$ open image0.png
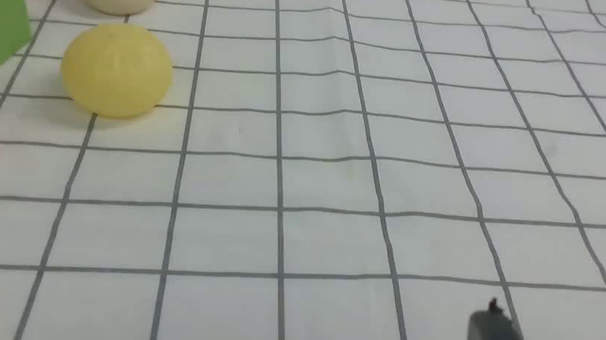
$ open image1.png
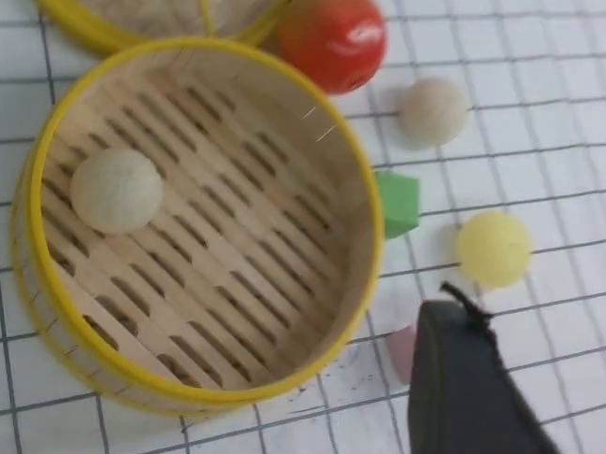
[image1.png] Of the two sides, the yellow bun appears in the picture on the right.
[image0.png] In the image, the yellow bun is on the left.
